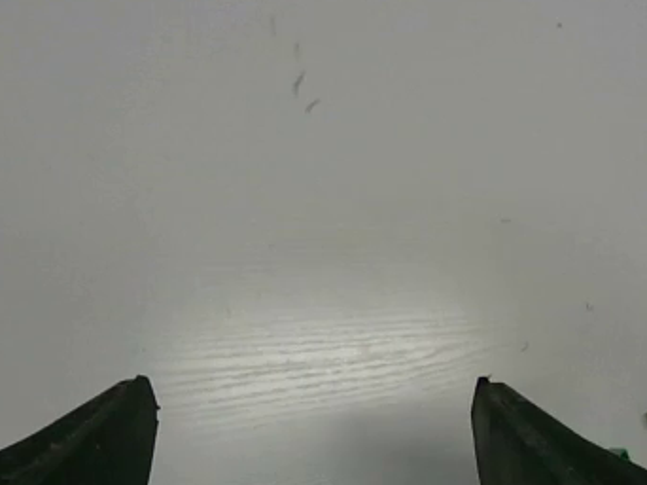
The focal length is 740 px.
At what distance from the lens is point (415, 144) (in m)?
0.504

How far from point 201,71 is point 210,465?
9.16 inches

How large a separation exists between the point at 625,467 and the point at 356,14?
0.454 meters

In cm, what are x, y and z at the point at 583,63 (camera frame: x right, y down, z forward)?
(20.1, -13.7, 57.8)

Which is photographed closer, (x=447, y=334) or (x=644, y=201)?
(x=447, y=334)

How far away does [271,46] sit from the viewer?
1.577ft

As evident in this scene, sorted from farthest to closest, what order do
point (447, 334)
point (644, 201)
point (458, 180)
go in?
point (644, 201) → point (458, 180) → point (447, 334)

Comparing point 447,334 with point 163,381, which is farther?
point 447,334

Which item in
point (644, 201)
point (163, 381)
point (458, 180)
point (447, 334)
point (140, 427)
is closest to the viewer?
point (140, 427)

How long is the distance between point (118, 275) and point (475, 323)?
0.231 metres

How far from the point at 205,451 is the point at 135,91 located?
0.690 feet

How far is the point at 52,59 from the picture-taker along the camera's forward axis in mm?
427

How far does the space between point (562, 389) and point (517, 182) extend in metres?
0.149

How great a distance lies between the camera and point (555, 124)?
55.3cm

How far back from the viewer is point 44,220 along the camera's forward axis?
1.328ft

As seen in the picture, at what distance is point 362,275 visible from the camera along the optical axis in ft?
1.532

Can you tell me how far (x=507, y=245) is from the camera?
51.4 cm

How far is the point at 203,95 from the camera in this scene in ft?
1.495

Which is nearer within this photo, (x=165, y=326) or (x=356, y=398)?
(x=165, y=326)

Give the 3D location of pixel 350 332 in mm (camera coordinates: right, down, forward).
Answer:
(17, 56, 455)

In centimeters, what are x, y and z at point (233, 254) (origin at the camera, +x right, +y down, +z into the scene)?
(-5.3, 0.8, 43.9)

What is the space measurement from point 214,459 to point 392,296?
15.0 centimetres

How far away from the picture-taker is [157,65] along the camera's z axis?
450 mm
